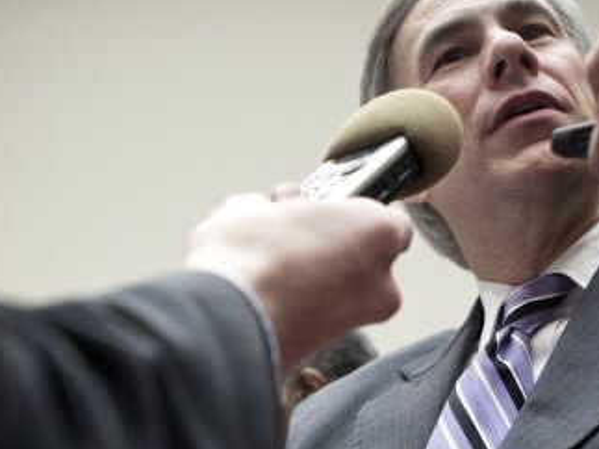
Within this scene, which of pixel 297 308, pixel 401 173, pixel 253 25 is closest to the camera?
pixel 297 308

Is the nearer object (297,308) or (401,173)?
(297,308)

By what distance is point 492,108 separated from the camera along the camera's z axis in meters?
1.57

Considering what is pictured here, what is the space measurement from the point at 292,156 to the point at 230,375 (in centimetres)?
485

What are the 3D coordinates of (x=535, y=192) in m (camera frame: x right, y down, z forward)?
(0.30, -0.04, 1.48)

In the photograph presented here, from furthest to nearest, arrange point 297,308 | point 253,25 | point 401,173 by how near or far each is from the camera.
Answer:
point 253,25 > point 401,173 > point 297,308

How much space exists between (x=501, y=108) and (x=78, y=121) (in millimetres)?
4005

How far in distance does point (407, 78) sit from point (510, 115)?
221 millimetres

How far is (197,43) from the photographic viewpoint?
5461 mm

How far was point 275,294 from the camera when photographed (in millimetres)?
588

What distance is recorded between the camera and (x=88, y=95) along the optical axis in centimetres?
538

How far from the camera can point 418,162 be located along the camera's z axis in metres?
1.02

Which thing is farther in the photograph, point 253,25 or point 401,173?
point 253,25

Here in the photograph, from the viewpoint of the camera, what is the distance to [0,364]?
41 cm

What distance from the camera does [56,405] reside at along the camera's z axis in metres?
0.43

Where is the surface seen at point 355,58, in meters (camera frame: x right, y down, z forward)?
(0.26, -0.77, 5.47)

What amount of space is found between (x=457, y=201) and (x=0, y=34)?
4.31 meters

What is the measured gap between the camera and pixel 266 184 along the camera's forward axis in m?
5.18

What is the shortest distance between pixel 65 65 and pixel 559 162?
4243 mm

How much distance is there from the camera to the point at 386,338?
508 centimetres

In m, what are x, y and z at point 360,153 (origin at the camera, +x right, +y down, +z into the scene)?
(0.05, -0.06, 1.04)

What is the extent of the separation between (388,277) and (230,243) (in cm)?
13
